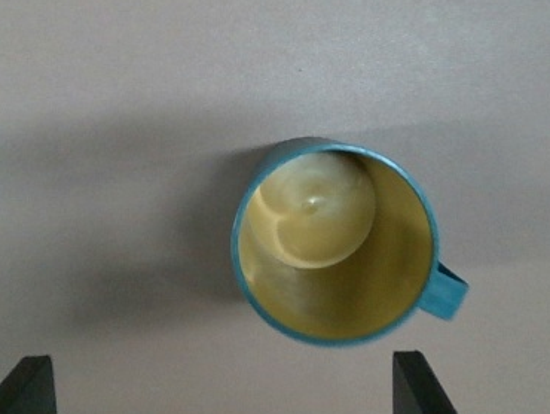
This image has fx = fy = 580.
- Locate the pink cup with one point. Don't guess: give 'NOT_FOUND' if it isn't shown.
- NOT_FOUND
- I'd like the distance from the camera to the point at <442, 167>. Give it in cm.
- Depth: 32.6 centimetres.
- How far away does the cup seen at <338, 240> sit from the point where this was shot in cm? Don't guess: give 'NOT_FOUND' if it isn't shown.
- About 32.6 centimetres from the camera.
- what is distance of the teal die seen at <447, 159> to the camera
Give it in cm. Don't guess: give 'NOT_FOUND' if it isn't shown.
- NOT_FOUND
